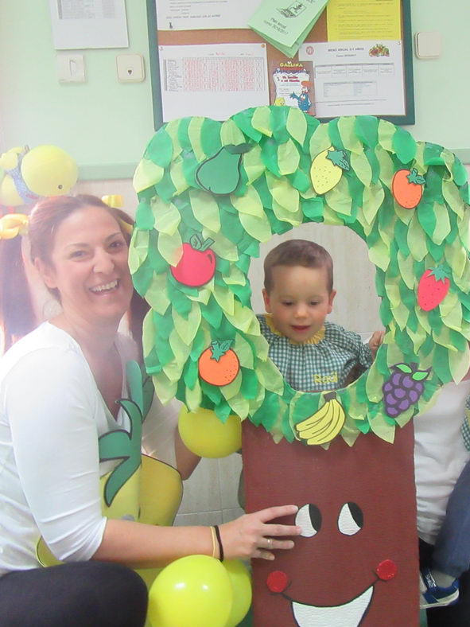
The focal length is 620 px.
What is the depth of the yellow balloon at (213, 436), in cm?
107.5
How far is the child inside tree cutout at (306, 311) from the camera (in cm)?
114.1
